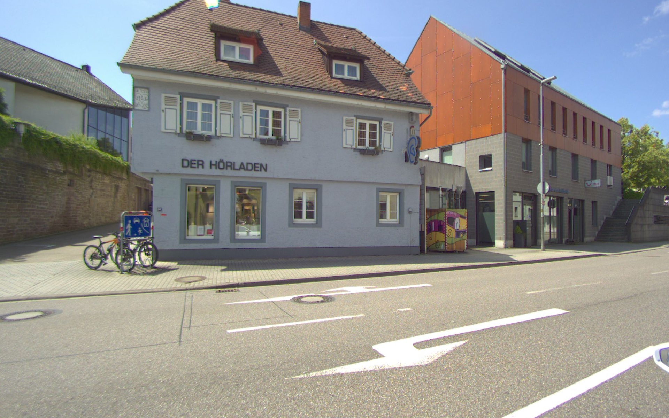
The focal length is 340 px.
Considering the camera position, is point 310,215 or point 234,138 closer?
point 234,138

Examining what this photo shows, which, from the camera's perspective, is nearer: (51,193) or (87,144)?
(51,193)

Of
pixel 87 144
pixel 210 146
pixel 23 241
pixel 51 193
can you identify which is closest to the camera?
pixel 210 146

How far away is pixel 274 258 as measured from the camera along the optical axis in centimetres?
1172

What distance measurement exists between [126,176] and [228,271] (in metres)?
23.4

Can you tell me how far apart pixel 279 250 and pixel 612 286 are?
9.41 meters

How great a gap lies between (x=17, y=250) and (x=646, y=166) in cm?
4621

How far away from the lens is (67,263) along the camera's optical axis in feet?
32.9

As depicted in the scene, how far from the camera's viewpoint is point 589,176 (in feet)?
86.7

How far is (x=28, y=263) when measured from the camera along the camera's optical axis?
1017cm

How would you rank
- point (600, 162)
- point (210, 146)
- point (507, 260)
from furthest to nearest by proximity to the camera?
point (600, 162), point (507, 260), point (210, 146)

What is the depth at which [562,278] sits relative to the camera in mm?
8783

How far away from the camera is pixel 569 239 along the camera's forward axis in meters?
22.3

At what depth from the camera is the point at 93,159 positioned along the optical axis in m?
22.3

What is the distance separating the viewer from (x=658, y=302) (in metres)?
6.06

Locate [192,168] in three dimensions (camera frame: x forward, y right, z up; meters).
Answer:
(11.26, -4.74, 1.35)

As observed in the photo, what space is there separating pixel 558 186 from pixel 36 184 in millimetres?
29725

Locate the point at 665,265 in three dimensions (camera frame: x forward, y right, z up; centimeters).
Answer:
(1134, 1086, -170)

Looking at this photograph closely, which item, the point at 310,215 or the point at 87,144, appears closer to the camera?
the point at 310,215

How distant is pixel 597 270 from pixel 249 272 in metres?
10.4

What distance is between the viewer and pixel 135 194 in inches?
1226

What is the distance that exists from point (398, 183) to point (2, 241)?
16898 mm

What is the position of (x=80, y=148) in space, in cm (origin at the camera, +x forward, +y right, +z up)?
(2067, -1545, 363)
